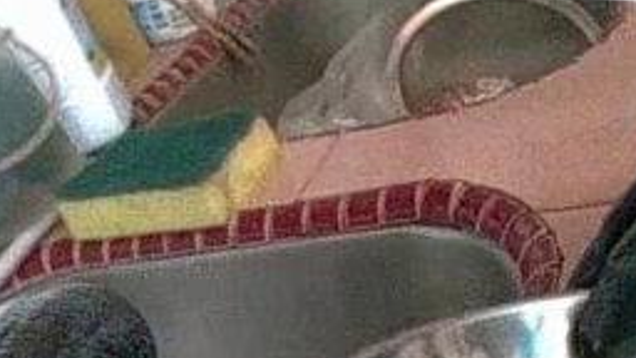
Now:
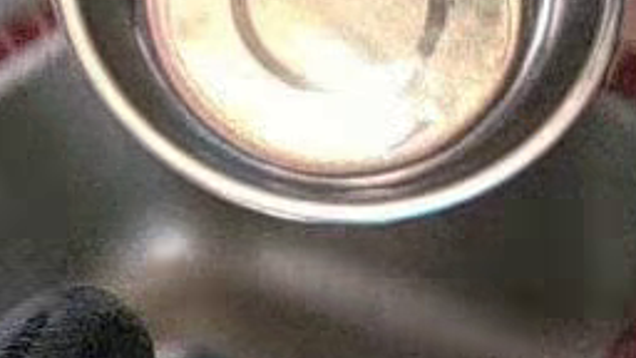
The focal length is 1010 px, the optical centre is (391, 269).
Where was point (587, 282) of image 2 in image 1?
out of view
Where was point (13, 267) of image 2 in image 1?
out of view
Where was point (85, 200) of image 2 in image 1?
out of view
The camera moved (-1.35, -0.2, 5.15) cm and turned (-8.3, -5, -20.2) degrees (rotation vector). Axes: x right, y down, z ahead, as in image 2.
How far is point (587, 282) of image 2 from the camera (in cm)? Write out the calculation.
Same point in image 1: out of view, so can't triangulate
Estimated depth ~ 40.1 cm
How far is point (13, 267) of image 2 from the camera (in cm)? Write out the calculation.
Same point in image 1: out of view, so can't triangulate
Estimated depth ~ 46.6 cm
